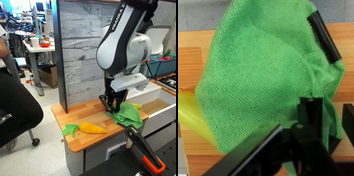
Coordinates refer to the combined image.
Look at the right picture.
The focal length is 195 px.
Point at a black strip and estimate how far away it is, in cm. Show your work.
Location: (324, 36)
Edges: (311, 13), (335, 62)
Size in pixels = √((335 - 311)² + (62 - 13)²) = 55 px
Physical size ≈ 4.8 cm
Distance from the camera = focal length · physical size / size in pixels = 195 · 4.8 / 55 = 17.0 cm
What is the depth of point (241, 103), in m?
0.165
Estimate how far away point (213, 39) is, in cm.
16.4
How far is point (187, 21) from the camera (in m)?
0.781
